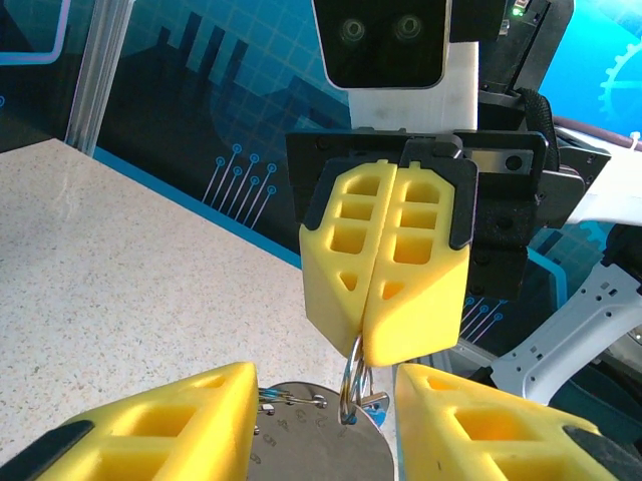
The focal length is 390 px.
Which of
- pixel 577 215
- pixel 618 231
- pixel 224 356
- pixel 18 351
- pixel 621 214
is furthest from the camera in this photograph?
pixel 224 356

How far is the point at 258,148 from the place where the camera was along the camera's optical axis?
2.366 feet

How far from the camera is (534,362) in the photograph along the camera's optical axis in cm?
45.4

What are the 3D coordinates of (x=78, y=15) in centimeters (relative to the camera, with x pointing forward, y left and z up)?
(59.4, 37.2, 34.5)

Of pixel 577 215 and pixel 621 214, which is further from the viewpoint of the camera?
pixel 621 214

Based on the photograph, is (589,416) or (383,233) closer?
(383,233)

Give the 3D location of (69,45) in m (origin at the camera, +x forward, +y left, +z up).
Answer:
(0.609, 0.396, 0.307)

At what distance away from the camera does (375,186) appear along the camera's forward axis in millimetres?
129

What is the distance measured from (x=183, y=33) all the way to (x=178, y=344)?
1.665ft

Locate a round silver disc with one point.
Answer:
(311, 445)

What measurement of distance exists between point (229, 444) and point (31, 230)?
56.1 cm

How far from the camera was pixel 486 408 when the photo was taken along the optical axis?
2.77 inches

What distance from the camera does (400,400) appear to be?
0.088 meters

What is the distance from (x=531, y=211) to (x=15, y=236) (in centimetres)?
56.9

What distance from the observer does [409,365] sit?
0.087 metres

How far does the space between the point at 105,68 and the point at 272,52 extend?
29.4 centimetres

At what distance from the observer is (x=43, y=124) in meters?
0.644

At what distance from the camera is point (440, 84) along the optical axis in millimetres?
139
